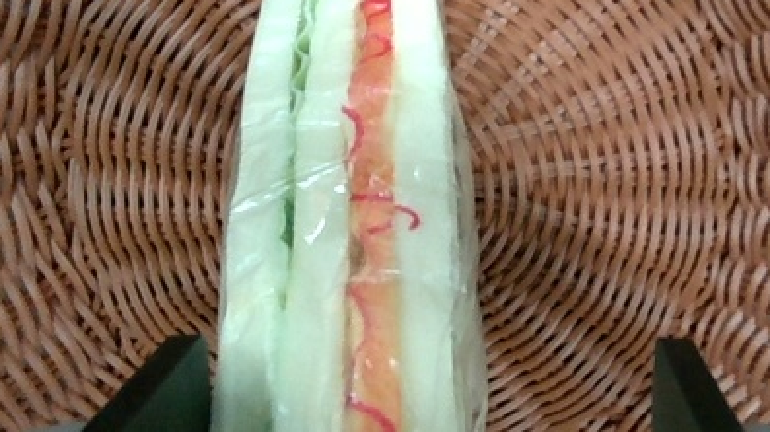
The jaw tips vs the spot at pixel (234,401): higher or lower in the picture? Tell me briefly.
In the picture, the jaw tips appear higher than the spot at pixel (234,401).
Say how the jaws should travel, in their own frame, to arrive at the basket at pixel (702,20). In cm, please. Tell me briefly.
Should be 8cm to the right, 7cm up and 8cm forward.
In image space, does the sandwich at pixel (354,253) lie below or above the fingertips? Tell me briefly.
The sandwich at pixel (354,253) appears above the fingertips in the picture.
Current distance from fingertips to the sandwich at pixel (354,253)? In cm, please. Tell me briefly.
Around 3cm to the sandwich at pixel (354,253).
